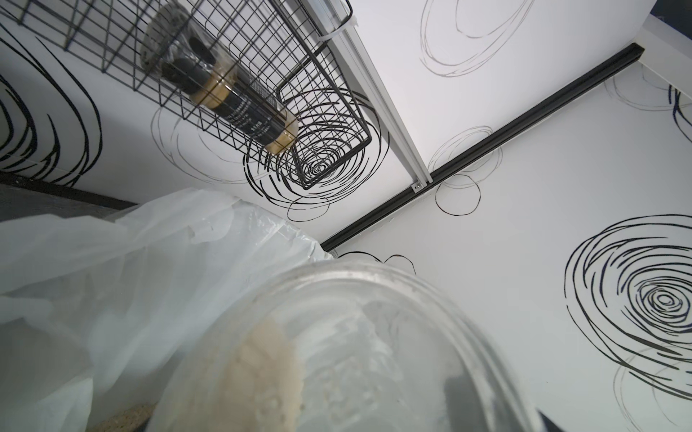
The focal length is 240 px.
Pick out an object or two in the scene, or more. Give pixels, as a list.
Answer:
- jar [355, 355]

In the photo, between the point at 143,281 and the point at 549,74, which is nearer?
the point at 143,281

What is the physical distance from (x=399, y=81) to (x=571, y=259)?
52.9 centimetres

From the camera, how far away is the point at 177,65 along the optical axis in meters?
0.138

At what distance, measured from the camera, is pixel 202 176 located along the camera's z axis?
0.440 metres

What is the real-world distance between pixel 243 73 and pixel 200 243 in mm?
115

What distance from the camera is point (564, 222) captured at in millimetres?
559

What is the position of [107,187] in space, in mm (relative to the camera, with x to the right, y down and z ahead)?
(-379, -48, 386)

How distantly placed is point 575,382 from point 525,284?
0.192 meters

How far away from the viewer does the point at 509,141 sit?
0.653m

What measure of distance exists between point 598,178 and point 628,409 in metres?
0.433

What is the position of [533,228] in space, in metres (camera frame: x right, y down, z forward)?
(0.462, 0.022, 0.585)

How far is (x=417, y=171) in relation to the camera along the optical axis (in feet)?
2.043

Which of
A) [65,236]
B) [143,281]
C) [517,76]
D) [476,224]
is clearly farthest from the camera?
[476,224]

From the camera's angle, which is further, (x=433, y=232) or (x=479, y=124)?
(x=433, y=232)

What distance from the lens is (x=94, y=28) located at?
0.800ft

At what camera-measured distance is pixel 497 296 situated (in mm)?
592

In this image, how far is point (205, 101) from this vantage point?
16.1 centimetres
